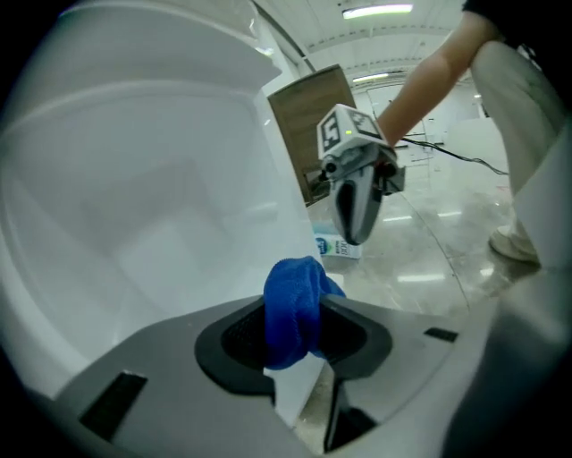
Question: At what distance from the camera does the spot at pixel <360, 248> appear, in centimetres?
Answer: Looks like 31.7cm.

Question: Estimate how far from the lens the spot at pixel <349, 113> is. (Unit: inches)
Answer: Roughly 5.5in.

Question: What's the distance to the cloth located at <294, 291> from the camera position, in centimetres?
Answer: I'd say 8.7cm.

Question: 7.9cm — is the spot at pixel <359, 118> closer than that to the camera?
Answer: No.

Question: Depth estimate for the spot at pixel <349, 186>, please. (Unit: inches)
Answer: Maybe 7.5in.

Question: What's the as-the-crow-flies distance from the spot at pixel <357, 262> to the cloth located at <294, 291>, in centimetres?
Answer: Best guess: 29.4cm.

